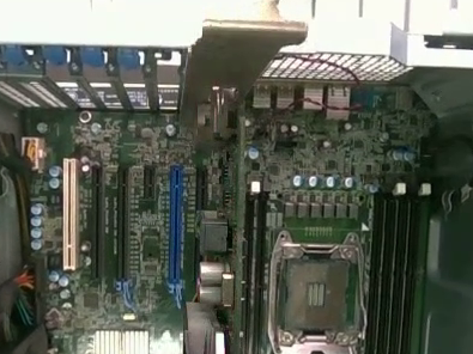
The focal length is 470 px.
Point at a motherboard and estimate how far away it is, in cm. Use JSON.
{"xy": [152, 223], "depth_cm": 37.5}
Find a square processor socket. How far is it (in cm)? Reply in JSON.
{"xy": [315, 288], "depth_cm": 38.2}
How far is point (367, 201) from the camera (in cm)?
37.8
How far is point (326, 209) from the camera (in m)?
0.374
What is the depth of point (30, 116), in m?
0.364
